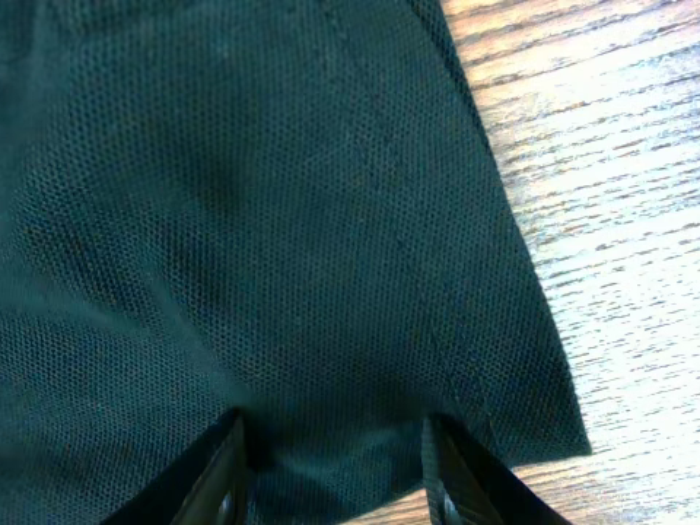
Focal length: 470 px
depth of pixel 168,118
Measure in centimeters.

approximately 8.1 centimeters

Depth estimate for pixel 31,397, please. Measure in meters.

approximately 0.096 meters

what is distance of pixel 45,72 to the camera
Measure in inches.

approximately 3.1 inches

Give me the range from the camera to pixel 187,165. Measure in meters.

approximately 0.084 meters

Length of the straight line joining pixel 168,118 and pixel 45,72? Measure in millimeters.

approximately 22 millimeters

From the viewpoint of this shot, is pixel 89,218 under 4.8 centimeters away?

no

